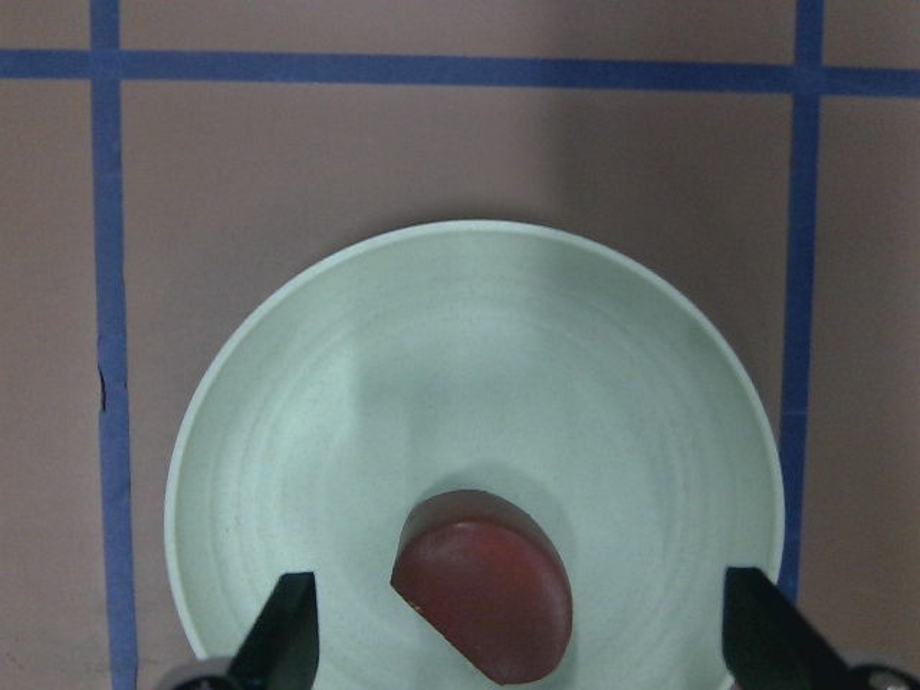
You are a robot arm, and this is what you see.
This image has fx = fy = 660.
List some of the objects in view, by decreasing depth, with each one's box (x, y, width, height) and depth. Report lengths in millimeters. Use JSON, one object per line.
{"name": "pale green plate", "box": [165, 221, 618, 469], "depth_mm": 234}
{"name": "red block", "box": [391, 490, 181, 194], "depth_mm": 200}

